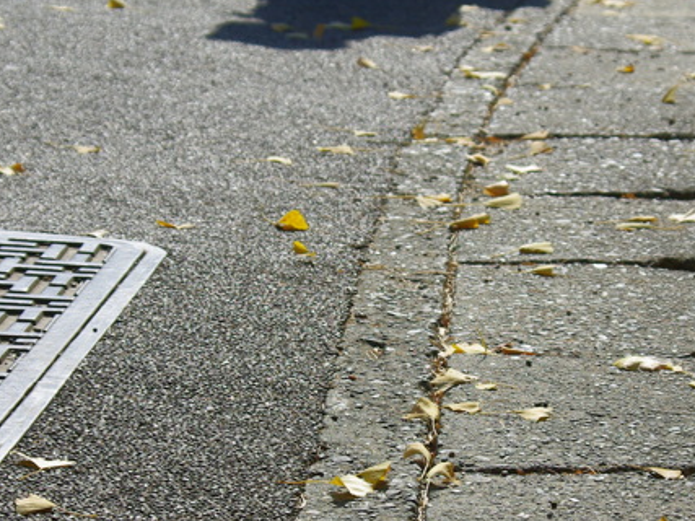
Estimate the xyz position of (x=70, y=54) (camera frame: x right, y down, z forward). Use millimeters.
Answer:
(-1103, -820, 6660)

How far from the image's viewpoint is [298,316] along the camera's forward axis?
4325 millimetres

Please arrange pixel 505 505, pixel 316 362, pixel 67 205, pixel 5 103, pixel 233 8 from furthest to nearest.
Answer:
pixel 233 8 > pixel 5 103 > pixel 67 205 > pixel 316 362 > pixel 505 505

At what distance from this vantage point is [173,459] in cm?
354

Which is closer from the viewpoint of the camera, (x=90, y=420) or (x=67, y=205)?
(x=90, y=420)

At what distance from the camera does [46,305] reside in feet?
14.1

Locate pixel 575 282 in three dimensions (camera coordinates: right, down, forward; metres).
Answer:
(0.65, 0.06, 4.62)

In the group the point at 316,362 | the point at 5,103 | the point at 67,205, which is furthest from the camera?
the point at 5,103

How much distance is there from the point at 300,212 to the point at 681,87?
6.97ft

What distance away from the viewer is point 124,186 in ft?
17.2

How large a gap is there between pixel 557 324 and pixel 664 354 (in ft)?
1.07

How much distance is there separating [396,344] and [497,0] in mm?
3927

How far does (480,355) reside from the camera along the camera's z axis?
415 cm

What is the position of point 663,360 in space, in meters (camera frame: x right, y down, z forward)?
(0.80, 0.25, 4.09)

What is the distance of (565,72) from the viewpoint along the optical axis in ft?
21.9

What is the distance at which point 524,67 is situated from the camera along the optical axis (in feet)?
22.2

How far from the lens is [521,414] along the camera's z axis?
381 cm

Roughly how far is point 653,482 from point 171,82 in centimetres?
339

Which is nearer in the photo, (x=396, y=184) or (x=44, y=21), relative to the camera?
(x=396, y=184)

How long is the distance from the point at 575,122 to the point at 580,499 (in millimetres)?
2835

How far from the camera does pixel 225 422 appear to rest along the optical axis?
373 centimetres

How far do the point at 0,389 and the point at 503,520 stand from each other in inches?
48.6

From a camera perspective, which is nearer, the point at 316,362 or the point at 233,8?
the point at 316,362
